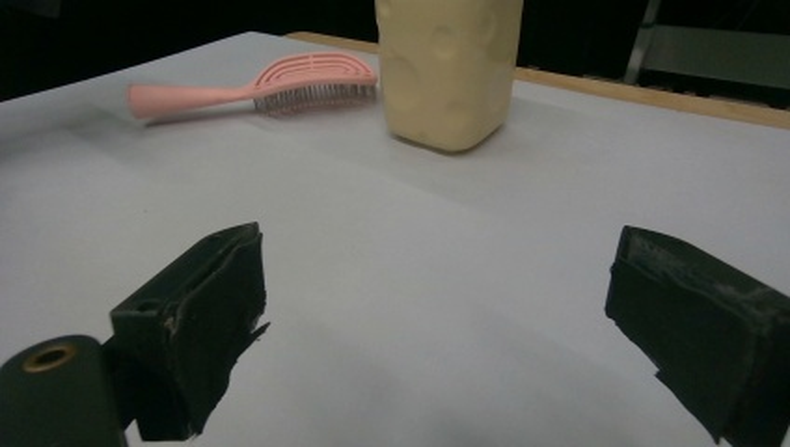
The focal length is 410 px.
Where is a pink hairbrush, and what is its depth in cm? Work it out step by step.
Position in the image: (312, 79)
Opposite edges: (130, 107), (372, 72)
Size in pixels = sqrt((372 - 130)^2 + (107 - 72)^2) = 245 px
Actual size: about 21.5 cm
Distance = focal length * actual size / size in pixels = 410 * 21.5 / 245 = 36.0 cm
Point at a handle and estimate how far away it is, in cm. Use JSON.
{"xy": [155, 99], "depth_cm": 35.3}
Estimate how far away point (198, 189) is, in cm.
28.7
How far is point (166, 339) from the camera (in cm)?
6.1
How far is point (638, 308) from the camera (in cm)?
8.1
